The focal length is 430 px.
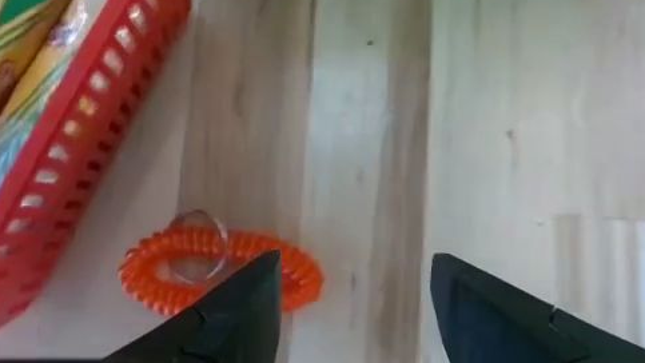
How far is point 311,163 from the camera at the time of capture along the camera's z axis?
6.13 inches

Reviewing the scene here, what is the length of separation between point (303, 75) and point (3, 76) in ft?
0.30

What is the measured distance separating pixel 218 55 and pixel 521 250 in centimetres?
13.1

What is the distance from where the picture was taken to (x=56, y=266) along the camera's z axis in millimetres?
146

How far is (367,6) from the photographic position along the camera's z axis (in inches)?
6.54

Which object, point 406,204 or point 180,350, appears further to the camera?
point 406,204

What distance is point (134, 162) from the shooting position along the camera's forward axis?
153 mm

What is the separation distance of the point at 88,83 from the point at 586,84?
0.551ft

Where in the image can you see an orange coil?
[221,268]

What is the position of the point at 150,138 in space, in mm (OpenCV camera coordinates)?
(-62, -15, 155)

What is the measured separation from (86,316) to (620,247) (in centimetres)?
19.1

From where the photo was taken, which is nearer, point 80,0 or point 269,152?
point 80,0

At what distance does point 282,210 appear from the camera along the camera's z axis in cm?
15.3

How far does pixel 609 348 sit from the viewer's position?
6.1 centimetres

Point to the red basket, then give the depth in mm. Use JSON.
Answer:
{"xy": [62, 162], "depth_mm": 115}

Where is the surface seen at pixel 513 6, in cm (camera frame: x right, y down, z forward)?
(7.3, -6.7, 16.9)

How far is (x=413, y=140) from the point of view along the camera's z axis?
0.16m

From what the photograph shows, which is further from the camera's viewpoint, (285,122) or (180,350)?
(285,122)

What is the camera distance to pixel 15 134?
117 mm
